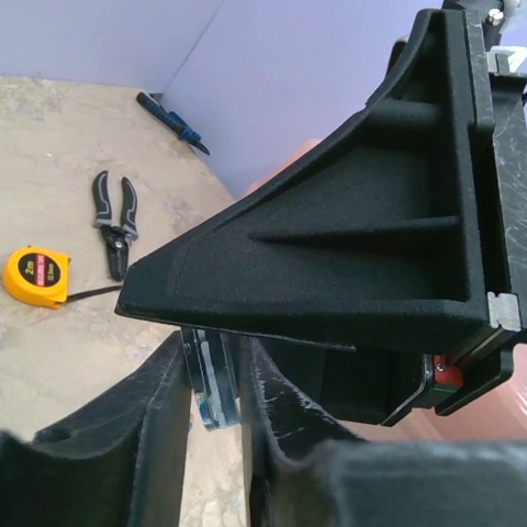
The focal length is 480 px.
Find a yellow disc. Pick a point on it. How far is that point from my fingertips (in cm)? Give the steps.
Where the fingertips would meet: at (216, 344), depth: about 14.8 cm
Yellow disc: at (34, 277), depth: about 43.7 cm
Forward = object depth - fingertip depth = 43.7 - 14.8 = 28.9 cm
Right of the fingertips: about -18.3 cm
Down from the fingertips: about -1.4 cm
Straight-line distance = sqrt(forward^2 + right^2 + down^2) = sqrt(28.9^2 + (-18.3)^2 + (-1.4)^2) = 34.2 cm
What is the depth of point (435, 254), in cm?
11.3
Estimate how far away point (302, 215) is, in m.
0.122
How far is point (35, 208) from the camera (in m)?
0.516
